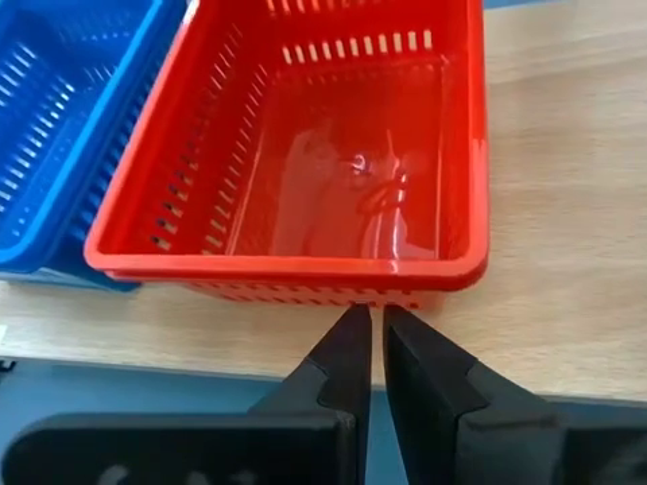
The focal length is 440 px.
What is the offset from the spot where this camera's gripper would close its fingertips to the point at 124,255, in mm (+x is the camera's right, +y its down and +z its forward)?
(-72, -16, 22)

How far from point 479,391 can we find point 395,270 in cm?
4.8

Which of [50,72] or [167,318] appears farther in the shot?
[50,72]

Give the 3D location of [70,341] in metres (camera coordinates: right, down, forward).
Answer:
(-0.117, 0.046, 0.205)

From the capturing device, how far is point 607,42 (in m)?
0.201

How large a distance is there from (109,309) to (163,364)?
0.043m

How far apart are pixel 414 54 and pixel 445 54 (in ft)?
0.050

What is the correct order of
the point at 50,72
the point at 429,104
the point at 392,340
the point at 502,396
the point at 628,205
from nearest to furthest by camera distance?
the point at 502,396 → the point at 392,340 → the point at 628,205 → the point at 429,104 → the point at 50,72

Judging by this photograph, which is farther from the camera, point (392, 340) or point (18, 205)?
point (18, 205)

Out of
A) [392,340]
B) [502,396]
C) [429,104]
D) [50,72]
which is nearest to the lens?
[502,396]

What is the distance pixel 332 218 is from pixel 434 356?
0.402ft

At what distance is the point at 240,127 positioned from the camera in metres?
0.209

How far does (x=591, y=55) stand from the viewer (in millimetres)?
200

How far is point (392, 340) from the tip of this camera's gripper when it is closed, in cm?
2.3

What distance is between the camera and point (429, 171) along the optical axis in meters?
0.190

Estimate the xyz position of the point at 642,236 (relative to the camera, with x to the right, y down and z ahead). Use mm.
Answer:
(118, -2, 157)

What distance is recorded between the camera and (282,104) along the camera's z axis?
0.758ft

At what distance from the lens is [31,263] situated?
0.148 m

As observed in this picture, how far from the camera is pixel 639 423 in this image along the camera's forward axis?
3.4cm

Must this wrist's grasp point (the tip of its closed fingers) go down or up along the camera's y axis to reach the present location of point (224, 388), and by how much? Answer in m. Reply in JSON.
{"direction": "down", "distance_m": 0.050}

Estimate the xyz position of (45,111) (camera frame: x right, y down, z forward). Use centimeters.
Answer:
(-16.1, -7.6, 25.6)

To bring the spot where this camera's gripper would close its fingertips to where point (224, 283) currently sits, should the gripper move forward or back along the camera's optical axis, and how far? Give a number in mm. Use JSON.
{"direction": "forward", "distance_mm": 24}

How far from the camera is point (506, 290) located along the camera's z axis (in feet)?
0.529

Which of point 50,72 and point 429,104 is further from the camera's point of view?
point 50,72

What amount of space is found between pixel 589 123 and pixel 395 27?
0.098 metres

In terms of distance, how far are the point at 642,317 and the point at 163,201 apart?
0.173 meters

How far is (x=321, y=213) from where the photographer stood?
0.195 metres
